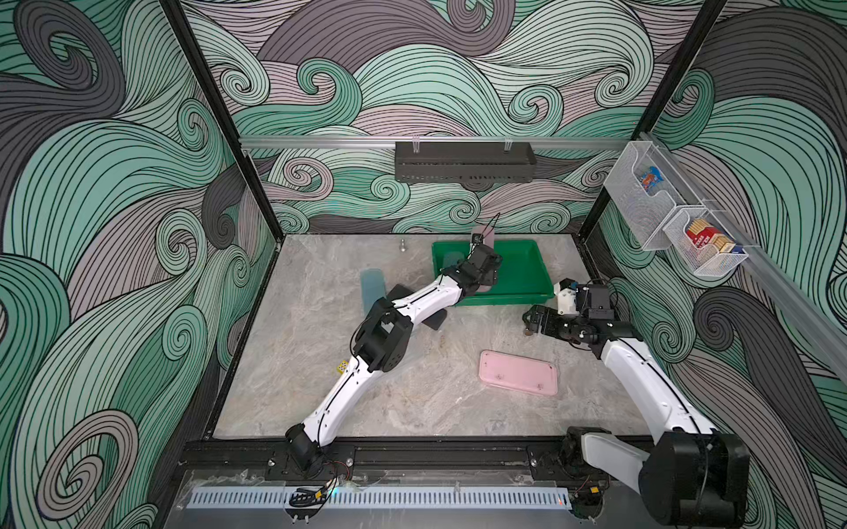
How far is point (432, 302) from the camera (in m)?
0.68
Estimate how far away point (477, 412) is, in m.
0.83
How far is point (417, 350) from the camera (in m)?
0.92
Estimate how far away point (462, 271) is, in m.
0.79
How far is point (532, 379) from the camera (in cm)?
85.3
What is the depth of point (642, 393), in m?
0.48
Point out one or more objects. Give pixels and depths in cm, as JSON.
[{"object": "pink flat lidded box", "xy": [496, 368], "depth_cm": 87.6}, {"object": "black base rail", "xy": [540, 457], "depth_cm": 72.7}]
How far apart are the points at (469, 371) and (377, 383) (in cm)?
25.6
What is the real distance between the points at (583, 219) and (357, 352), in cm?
101.4
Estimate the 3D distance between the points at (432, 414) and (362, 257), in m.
0.58
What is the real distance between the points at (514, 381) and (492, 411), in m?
0.10
